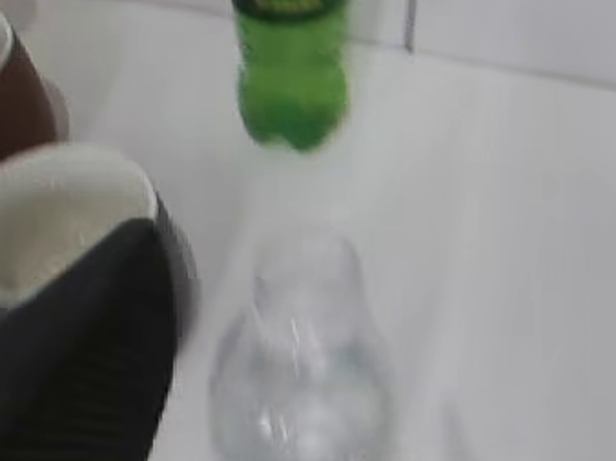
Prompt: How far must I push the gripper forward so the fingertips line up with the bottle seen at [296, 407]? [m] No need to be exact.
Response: 0.08

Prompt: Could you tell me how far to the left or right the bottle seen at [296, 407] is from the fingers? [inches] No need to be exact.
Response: left by 1

